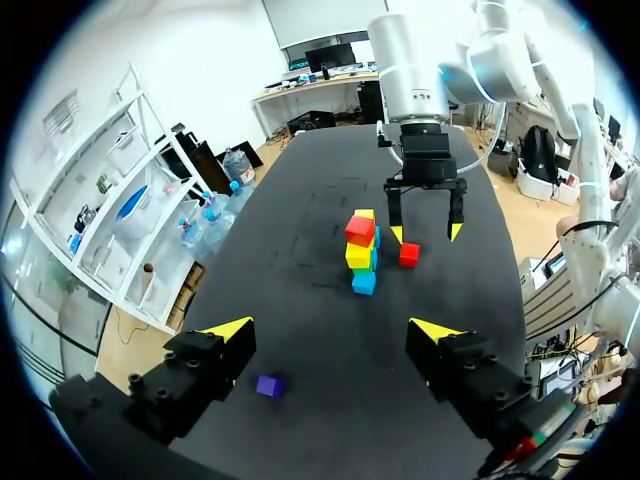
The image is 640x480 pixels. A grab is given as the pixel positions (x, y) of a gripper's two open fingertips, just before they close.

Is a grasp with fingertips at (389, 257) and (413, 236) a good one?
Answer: No

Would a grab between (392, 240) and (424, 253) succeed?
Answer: Yes

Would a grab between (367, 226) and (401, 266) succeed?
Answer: No

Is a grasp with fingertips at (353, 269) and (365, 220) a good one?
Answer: Yes

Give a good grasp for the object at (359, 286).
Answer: [[335, 243], [387, 246]]

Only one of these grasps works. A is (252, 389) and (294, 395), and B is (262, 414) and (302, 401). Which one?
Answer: A

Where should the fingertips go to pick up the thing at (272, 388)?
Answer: [[270, 406], [276, 365]]

